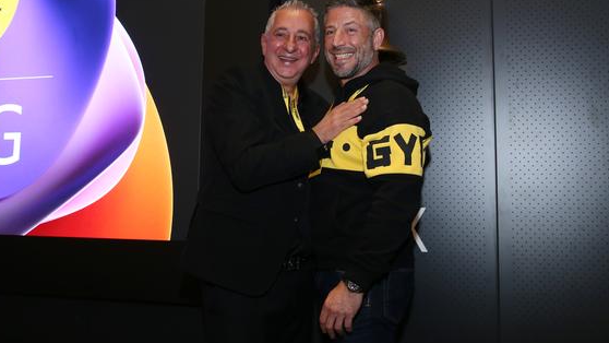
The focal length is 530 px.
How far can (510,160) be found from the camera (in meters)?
2.10

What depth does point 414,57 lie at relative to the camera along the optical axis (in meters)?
2.22

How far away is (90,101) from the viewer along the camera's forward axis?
2.55 m

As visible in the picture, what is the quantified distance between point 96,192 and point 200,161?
56 centimetres

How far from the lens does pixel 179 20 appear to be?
2.47m

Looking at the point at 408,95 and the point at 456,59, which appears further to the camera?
the point at 456,59

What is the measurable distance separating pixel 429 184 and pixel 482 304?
517 mm

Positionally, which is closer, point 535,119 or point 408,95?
point 408,95

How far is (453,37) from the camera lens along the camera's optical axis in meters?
2.19

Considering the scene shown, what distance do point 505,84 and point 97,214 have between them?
191cm

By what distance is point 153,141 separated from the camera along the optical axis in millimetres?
2451

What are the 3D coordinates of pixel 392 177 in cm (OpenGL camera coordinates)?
(22, -1, -130)

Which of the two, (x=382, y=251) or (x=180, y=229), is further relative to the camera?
(x=180, y=229)

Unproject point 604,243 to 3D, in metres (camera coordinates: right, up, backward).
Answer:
(1.14, -0.27, -2.00)

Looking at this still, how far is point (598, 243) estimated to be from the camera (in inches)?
79.0

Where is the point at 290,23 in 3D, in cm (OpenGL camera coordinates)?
(-4, 45, -162)

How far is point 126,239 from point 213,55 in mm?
925

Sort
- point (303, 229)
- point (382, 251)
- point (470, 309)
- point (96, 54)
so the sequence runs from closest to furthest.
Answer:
point (382, 251) → point (303, 229) → point (470, 309) → point (96, 54)

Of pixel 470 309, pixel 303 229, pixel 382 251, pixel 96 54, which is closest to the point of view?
pixel 382 251

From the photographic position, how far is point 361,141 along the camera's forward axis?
1.41 metres

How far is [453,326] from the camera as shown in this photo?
2.10 m

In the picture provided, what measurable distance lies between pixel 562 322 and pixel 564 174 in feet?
1.87

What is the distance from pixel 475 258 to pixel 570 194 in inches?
17.2
